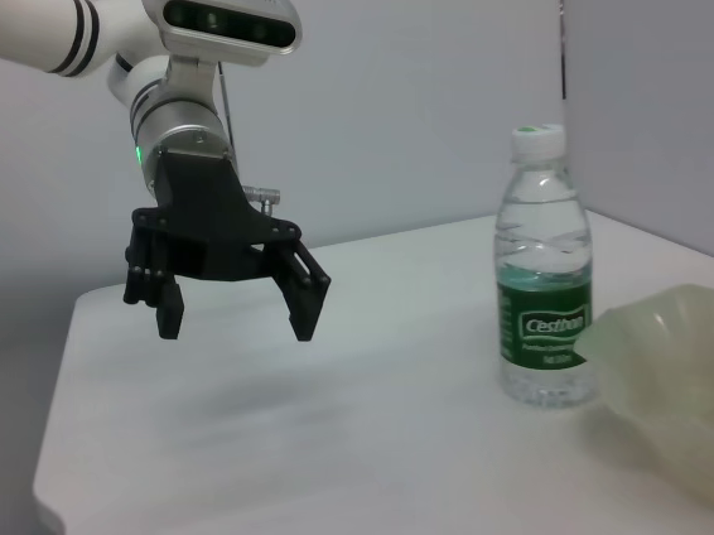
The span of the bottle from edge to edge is 57 mm.
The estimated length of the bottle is 179 mm.
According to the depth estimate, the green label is 479 mm from the camera.
